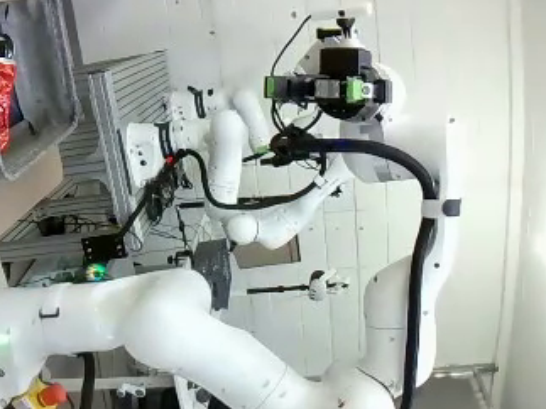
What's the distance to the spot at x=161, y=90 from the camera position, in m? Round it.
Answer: 2.66 metres.
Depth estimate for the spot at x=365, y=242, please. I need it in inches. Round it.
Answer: 143 inches.
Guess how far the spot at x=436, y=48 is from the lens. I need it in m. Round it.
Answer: 3.24 metres.
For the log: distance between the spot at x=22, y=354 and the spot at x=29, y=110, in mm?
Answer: 384 millimetres.
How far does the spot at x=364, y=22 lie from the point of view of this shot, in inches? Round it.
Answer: 127 inches.
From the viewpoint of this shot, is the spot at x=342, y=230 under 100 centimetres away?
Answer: No.
